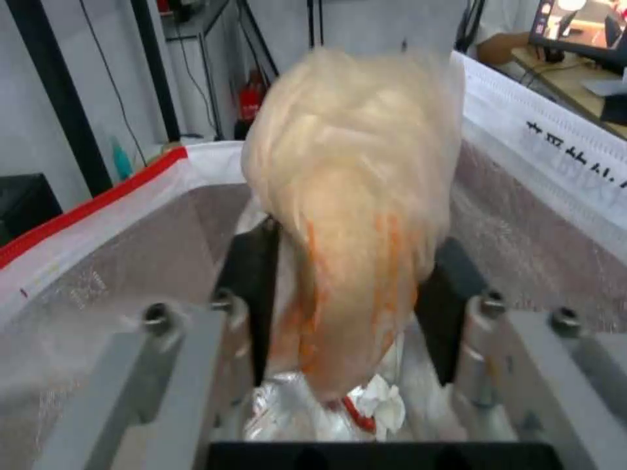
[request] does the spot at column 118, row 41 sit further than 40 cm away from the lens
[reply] Yep.
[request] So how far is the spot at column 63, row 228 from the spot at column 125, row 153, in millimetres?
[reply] 908 mm.
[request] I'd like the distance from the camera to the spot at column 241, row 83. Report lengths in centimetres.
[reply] 259.3 cm.
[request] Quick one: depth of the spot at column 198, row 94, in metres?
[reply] 1.712 m.
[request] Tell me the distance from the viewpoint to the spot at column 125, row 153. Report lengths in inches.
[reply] 38.4 in.
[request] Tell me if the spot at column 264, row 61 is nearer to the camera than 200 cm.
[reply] Nope.
